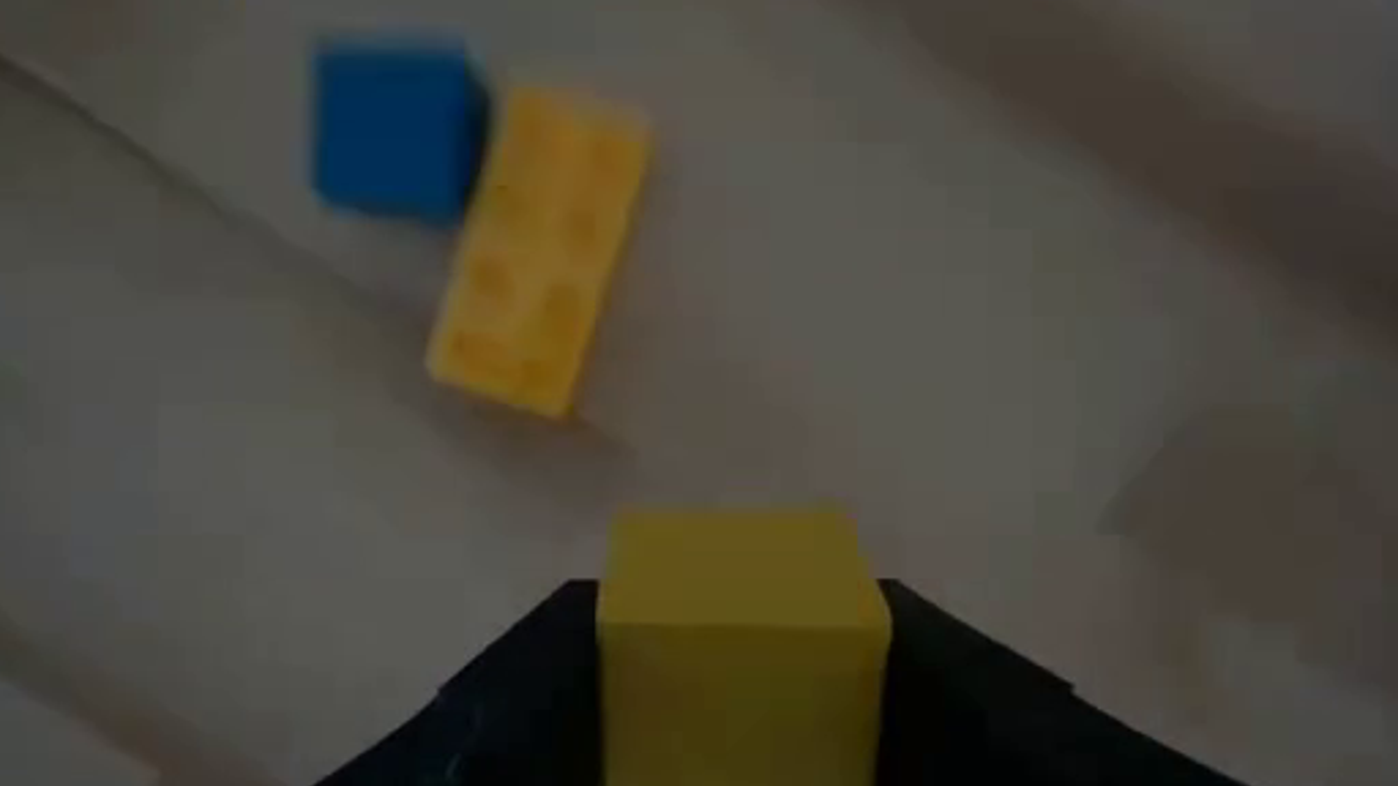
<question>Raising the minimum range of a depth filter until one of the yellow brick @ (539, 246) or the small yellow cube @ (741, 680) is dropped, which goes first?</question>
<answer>the small yellow cube</answer>
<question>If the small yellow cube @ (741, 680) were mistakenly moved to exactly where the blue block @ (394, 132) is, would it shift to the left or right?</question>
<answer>left</answer>
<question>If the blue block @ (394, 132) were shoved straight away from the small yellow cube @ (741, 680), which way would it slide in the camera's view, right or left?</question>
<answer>left</answer>
